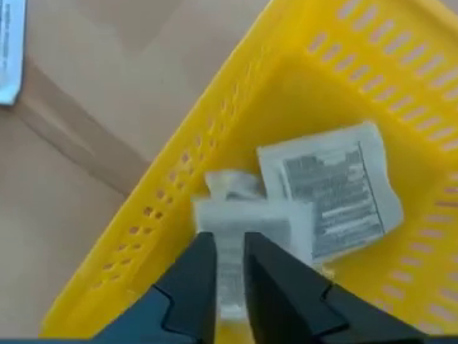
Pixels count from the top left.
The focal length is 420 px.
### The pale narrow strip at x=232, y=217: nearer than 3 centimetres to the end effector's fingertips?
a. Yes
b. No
b.

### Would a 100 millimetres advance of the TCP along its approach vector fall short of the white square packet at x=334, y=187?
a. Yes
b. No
b.

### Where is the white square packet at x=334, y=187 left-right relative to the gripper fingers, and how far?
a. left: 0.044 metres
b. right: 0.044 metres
b.

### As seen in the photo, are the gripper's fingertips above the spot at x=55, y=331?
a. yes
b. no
a.

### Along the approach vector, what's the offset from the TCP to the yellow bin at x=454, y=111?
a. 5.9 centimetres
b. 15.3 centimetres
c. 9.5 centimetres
a.

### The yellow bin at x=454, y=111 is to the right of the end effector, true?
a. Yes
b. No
a.

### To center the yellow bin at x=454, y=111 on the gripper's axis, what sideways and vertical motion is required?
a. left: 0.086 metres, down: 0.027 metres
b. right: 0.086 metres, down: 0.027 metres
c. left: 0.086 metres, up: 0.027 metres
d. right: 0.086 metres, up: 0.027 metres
d.

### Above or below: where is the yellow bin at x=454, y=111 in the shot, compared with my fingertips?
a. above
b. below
a.

